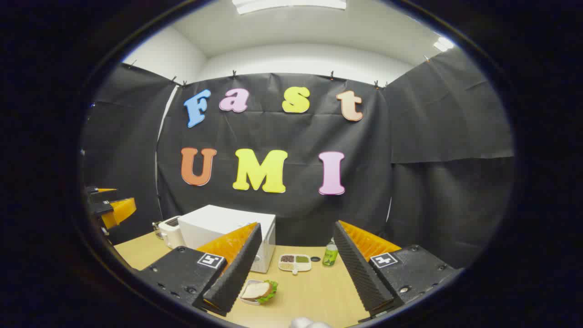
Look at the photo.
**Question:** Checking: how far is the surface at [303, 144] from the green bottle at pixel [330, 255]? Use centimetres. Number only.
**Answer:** 74.7

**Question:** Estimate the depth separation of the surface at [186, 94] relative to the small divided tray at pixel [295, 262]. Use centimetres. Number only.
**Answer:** 28.2

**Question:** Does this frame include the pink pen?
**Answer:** no

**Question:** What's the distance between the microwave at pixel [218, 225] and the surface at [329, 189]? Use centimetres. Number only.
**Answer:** 67.2

